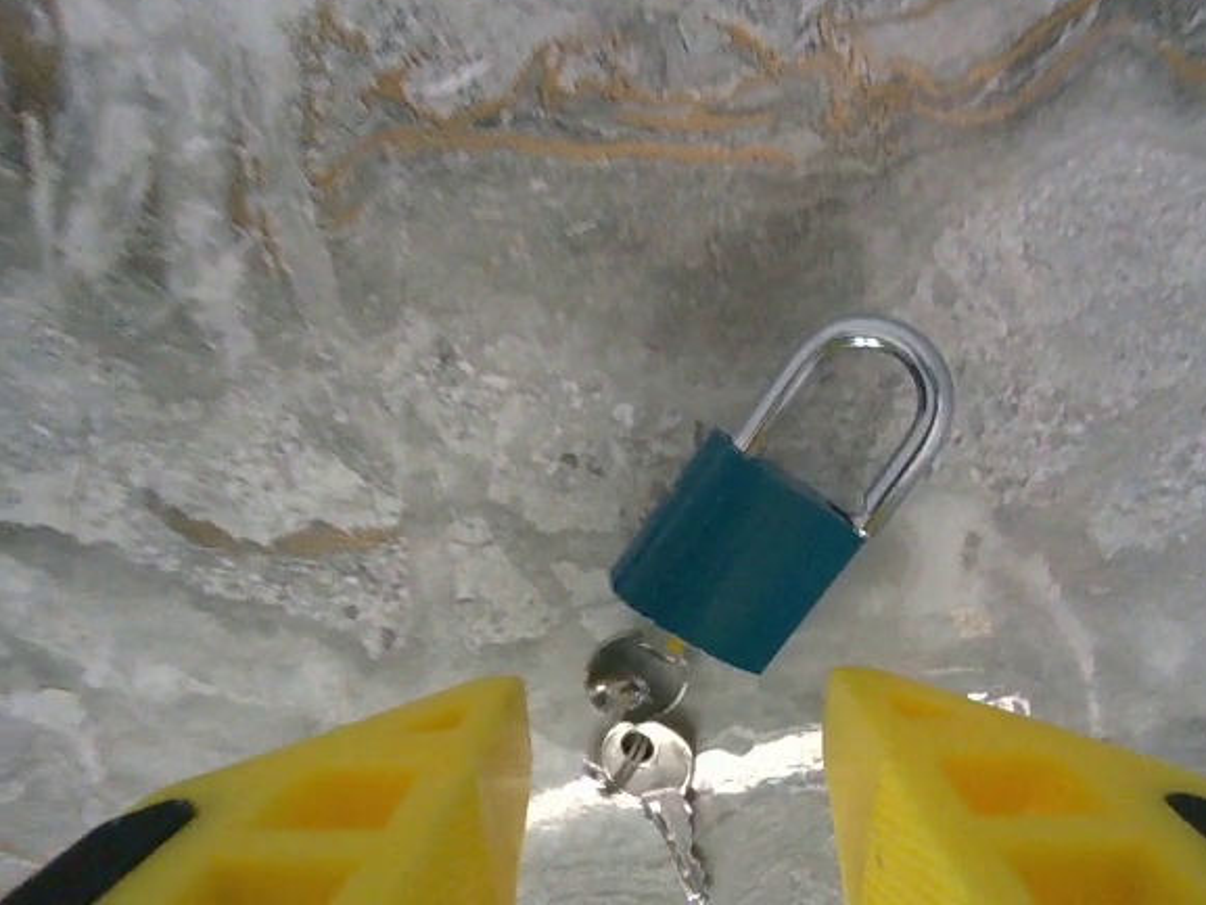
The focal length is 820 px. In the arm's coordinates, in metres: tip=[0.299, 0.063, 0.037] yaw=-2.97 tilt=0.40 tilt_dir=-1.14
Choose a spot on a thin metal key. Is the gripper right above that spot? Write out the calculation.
Thin metal key: pixel (646, 753)
Spot straight below the gripper: (691, 660)
Offset right in the image ~ -0.007 m
Offset up in the image ~ -0.016 m
Image right, in the arm's axes = (cos(yaw), sin(yaw)) = (cos(-2.97), sin(-2.97)) = (-0.985, -0.171)
Image up, in the arm's axes = (-sin(yaw), cos(yaw)) = (0.171, -0.985)
Move = offset right * image right + offset up * image up = -0.007 * (-0.985, -0.171) + (-0.016) * (0.171, -0.985) = (0.004, 0.017) m
Goal = tip + move = (0.299, 0.063) + (0.004, 0.017) = (0.303, 0.080) m
Length of the move = sqrt(0.004**2 + 0.017**2) = 0.017 m
Lined up (within 0.02 m)? 0.017 < 0.02, so yes
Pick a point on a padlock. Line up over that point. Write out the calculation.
Padlock: pixel (743, 548)
Spot straight below the gripper: (691, 660)
Offset right in the image ~ 0.007 m
Offset up in the image ~ 0.016 m
Image right, in the arm's axes = (cos(yaw), sin(yaw)) = (cos(-2.97), sin(-2.97)) = (-0.985, -0.171)
Image up, in the arm's axes = (-sin(yaw), cos(yaw)) = (0.171, -0.985)
Move = offset right * image right + offset up * image up = 0.007 * (-0.985, -0.171) + 0.016 * (0.171, -0.985) = (-0.004, -0.017) m
Goal = tip + move = (0.299, 0.063) + (-0.004, -0.017) = (0.295, 0.046) m
Length of the move = sqrt((-0.004)**2 + (-0.017)**2) = 0.017 m
Lined up before the move (within 0.02 m)? 0.017 < 0.02, so yes
